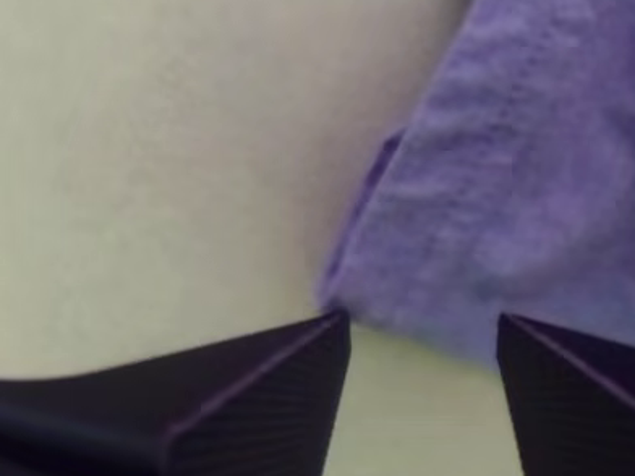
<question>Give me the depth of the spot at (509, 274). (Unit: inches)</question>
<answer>around 4.1 in</answer>
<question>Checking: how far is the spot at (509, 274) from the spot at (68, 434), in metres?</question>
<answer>around 0.087 m</answer>
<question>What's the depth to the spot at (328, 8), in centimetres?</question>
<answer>around 11.3 cm</answer>
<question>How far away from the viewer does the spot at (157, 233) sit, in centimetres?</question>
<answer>around 13.2 cm</answer>
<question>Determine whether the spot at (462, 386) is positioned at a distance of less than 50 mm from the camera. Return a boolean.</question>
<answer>false</answer>
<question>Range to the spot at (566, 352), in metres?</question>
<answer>around 0.070 m</answer>
